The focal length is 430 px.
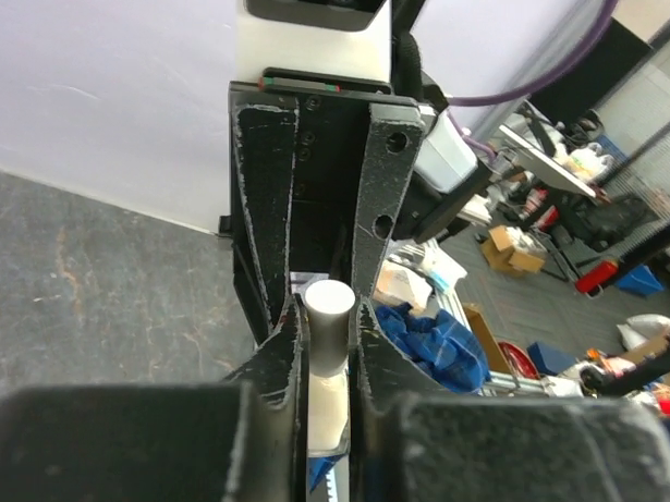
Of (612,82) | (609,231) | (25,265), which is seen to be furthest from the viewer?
(609,231)

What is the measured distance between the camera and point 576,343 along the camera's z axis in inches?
125.07

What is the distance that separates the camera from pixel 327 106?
0.156m

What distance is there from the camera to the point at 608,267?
12.555 feet

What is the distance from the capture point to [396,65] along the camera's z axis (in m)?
0.255

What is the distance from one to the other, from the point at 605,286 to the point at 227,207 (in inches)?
166.84

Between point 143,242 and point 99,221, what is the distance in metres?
0.079

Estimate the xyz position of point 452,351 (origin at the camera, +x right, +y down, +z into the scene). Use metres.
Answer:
(0.234, 0.199, 0.847)

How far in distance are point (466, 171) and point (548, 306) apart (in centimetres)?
330.3

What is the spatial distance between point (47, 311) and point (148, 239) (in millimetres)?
217

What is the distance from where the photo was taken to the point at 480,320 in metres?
1.754

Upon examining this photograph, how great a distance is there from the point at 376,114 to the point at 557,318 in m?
3.604

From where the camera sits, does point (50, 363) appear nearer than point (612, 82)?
Yes

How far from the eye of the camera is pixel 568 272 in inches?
160.33

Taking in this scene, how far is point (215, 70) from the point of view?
686mm

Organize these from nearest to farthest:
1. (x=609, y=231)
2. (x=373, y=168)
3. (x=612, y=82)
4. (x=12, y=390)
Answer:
(x=373, y=168) → (x=12, y=390) → (x=612, y=82) → (x=609, y=231)

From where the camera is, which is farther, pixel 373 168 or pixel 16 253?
pixel 16 253

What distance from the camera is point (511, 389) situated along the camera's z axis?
98.1 centimetres

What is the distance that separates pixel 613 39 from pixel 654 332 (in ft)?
11.364

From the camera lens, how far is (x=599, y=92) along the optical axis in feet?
2.799

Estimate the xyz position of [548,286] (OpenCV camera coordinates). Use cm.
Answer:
(181.5, 30.6, 360.1)

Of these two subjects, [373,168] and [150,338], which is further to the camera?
[150,338]

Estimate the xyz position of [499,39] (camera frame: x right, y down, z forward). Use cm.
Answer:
(28.1, -36.1, 72.1)
